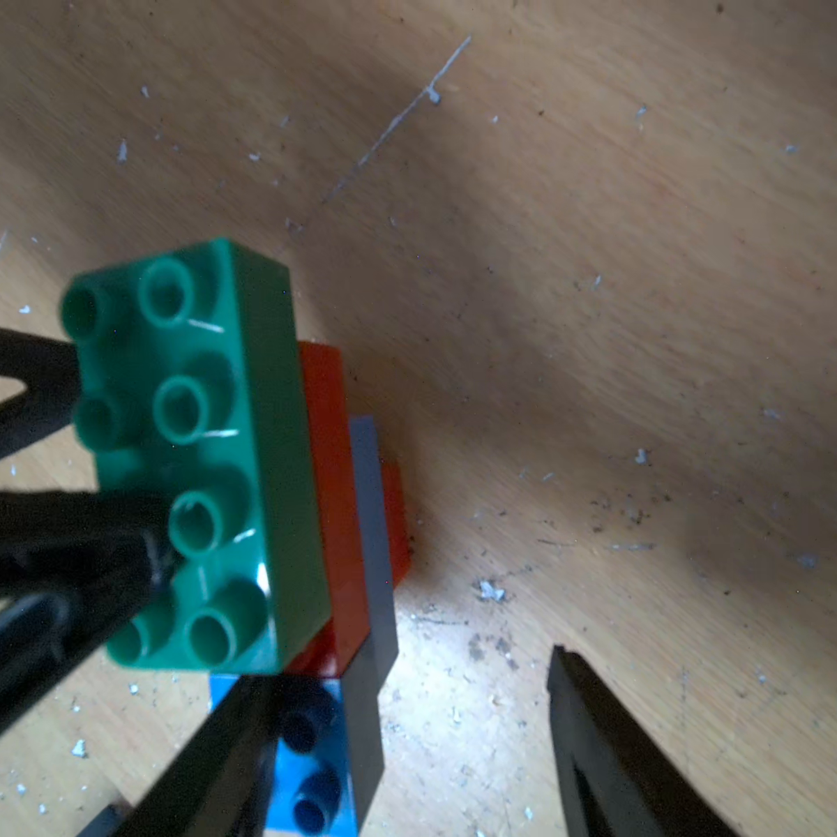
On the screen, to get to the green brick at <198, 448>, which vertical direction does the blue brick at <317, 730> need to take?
Up

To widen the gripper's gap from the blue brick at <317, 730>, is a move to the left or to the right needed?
Right

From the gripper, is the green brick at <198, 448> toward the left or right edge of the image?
Left

